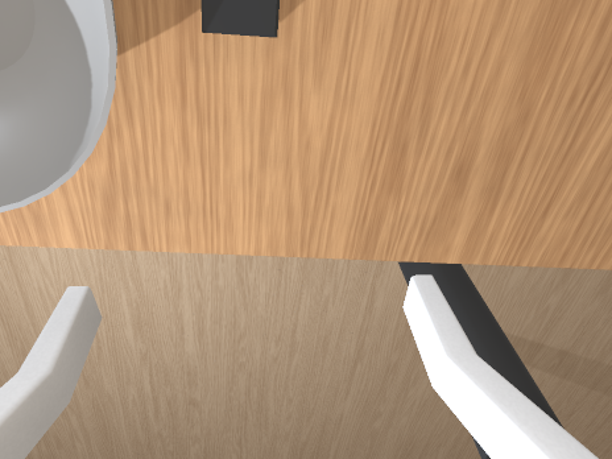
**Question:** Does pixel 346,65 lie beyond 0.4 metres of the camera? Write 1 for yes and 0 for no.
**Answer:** 0

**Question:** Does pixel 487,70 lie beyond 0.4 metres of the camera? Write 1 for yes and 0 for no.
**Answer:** 0

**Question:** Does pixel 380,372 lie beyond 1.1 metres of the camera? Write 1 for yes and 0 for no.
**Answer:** 1

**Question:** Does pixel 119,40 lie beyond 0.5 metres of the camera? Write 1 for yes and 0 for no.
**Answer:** 0

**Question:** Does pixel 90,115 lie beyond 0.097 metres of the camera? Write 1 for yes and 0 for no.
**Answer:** 1

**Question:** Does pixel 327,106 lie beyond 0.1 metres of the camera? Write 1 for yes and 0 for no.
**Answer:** 1

